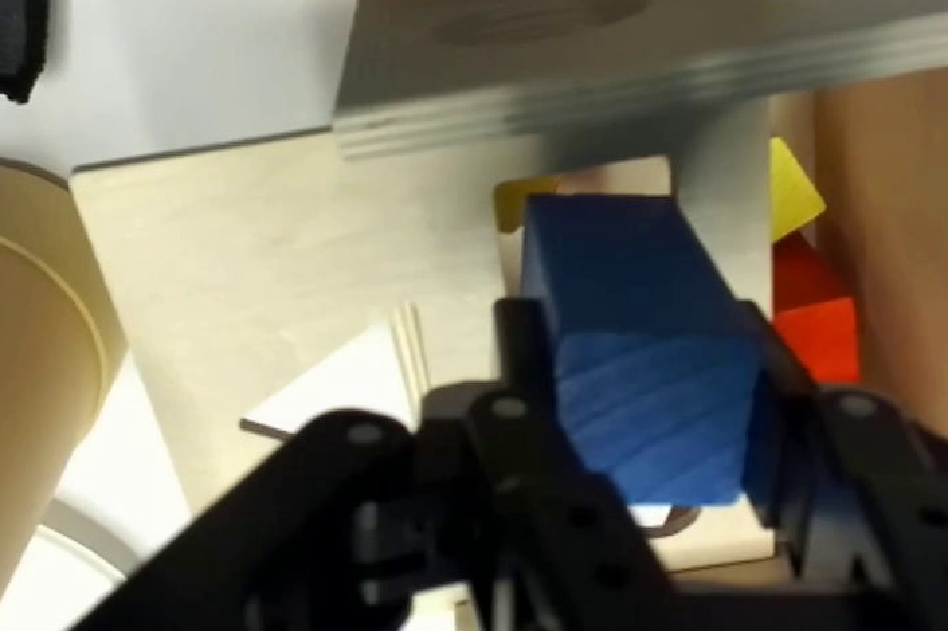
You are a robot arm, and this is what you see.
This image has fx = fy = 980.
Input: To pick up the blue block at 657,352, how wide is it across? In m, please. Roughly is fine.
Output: 0.03 m
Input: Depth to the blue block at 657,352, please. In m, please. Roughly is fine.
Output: 0.14 m
